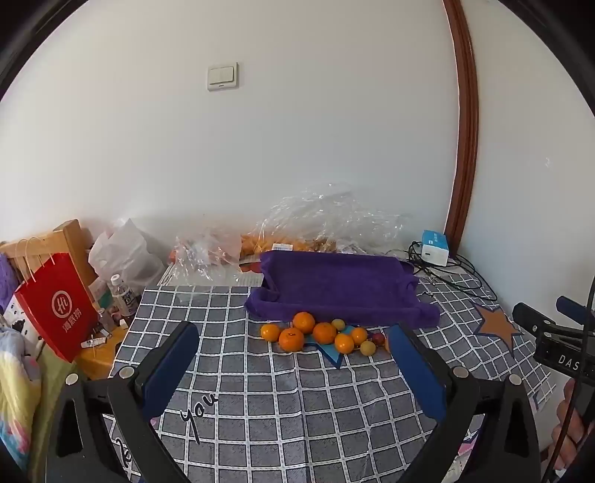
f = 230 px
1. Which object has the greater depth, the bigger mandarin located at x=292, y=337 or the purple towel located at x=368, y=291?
The purple towel.
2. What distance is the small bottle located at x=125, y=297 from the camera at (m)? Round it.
Looks like 0.47 meters.
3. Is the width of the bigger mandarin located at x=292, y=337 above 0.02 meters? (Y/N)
Y
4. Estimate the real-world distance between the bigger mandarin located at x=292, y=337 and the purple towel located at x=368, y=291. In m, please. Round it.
Estimated: 0.23 meters.
